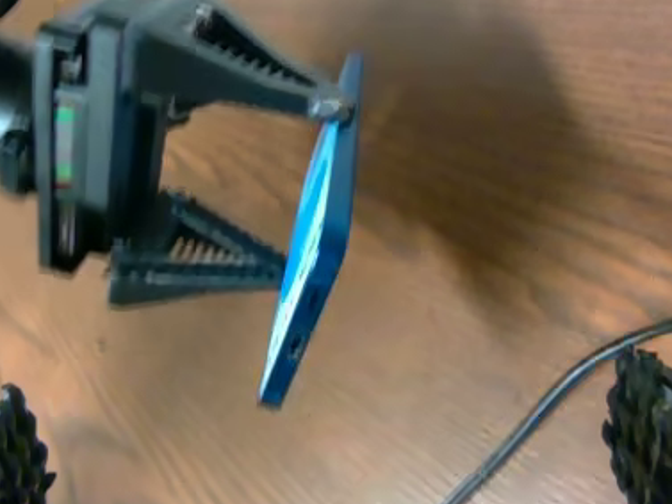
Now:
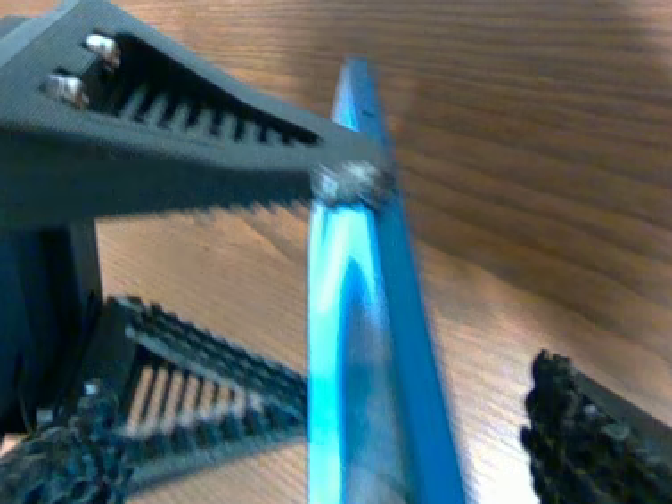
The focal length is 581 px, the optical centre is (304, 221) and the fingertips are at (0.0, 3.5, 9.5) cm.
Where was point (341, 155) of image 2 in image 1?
[326, 94]
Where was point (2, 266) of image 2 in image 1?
[129, 125]
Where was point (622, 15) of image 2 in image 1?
[542, 60]
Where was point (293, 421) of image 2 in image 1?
[274, 273]
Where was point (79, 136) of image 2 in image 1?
[197, 54]
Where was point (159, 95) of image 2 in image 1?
[230, 46]
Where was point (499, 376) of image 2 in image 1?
[421, 294]
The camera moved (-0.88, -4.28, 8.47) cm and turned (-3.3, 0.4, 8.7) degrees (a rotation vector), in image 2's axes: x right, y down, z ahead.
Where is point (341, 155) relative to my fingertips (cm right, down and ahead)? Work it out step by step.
Same point in image 1: (326, 94)
Lens distortion: small
Without the rotation = (326, 94) rotated by (3.3, -0.4, -8.7) degrees = (300, 57)
Shift in y = 57 − 155 = -98 px
Pixels from centre = 57 − 221 = -164 px
Depth = (focal length × move down − pixels from centre × move ahead) / shift = (581 × (-4.28) − (-164) × 8.47) / (-98) = (-2486.68 − (-1389.08)) / (-98) = -1097.6 / (-98) = 11.2 cm
Right of the camera = (x − centre x) × depth / focal length = (341 − 304) × 11.2 / 581 = 0.7 cm
Down from the camera = (y − centre y) × depth / focal length = (155 − 221) × 11.2 / 581 = -1.3 cm
Offset = (right, down, depth) − fingertips = (0.7, -1.3, 11.2) − (0.0, 3.5, 9.5) = (0.7, -4.8, 1.7) cm
Would the fingertips close on that exact spot? no
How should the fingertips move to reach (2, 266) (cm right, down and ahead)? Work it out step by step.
Same point in image 1: (129, 125)
Lens distortion: small
Without the rotation = (129, 125) rotated by (3.3, -0.4, -8.7) degrees = (108, 119)
Shift in y = 119 − 266 = -147 px
Pixels from centre = 119 − 221 = -102 px
Depth = (focal length × move down − pixels from centre × move ahead) / shift = (581 × (-4.28) − (-102) × 8.47) / (-147) = (-2486.68 − (-863.94)) / (-147) = -1622.74 / (-147) = 11.0 cm
Right of the camera = (x − centre x) × depth / focal length = (2 − 304) × 11.0 / 581 = -5.7 cm
Down from the camera = (y − centre y) × depth / focal length = (266 − 221) × 11.0 / 581 = 0.9 cm
Offset = (right, down, depth) − fingertips = (-5.7, 0.9, 11.0) − (0.0, 3.5, 9.5) = (-5.7, -2.6, 1.5) cm
Would the fingertips close on that exact spot? no
